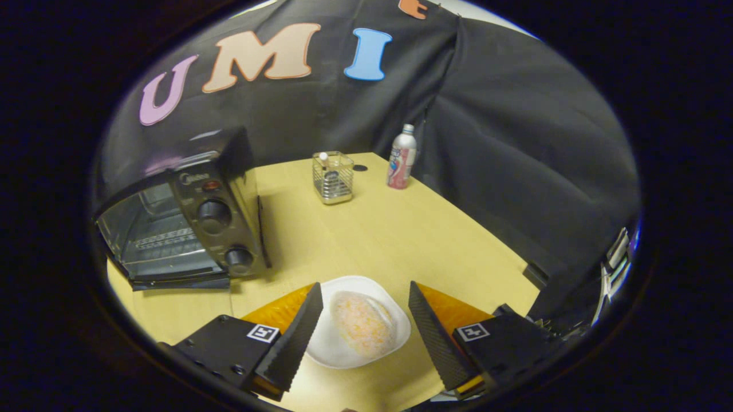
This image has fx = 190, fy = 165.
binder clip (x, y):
Can't see any binder clip
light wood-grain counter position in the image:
x=367, y=240
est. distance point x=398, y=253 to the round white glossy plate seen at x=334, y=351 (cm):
21.0
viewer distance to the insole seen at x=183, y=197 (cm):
No insole in view
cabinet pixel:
Cabinet not visible
